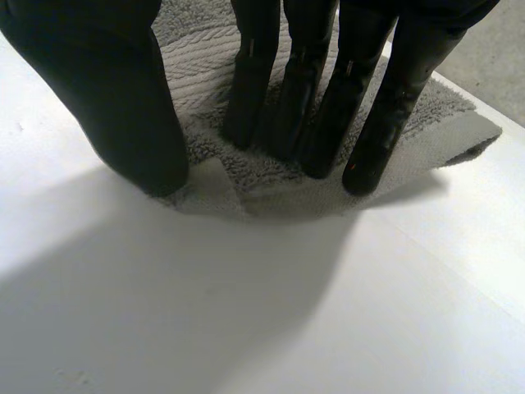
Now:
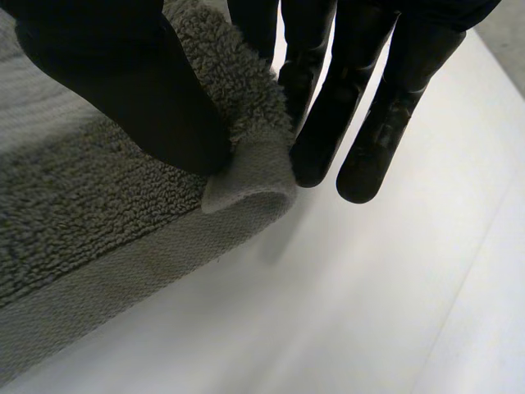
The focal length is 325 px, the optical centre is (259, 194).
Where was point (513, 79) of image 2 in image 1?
[496, 108]
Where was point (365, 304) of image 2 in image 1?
out of view
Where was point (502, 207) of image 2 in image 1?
out of view
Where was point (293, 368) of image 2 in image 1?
out of view
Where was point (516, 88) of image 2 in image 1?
[502, 114]
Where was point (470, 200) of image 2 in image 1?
out of view
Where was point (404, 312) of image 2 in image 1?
out of view
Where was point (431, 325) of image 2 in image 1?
out of view
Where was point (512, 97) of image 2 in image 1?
[505, 121]
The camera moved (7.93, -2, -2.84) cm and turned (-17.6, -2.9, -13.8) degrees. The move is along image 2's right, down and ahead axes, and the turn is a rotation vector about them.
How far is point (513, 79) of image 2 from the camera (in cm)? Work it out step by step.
Match in image 1: (496, 108)
Lens distortion: small
With the camera's turn undone = (496, 108) rotated by (17.6, 2.9, 13.8) degrees = (581, 58)
Disparity in x = 581 - 513 = 68 px
Pixels from centre = 581 - 259 = 322 px
Depth = (focal length · move right - pixels from centre · move ahead) / disparity = (325 · 7.93 - 322 · (-2.84)) / 68 = (2577.25 - (-914.48)) / 68 = 3491.73 / 68 = 51.3 cm
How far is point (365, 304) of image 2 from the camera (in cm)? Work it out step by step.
Match in image 1: out of view, so can't triangulate
Depth by eye ≈ 22.1 cm
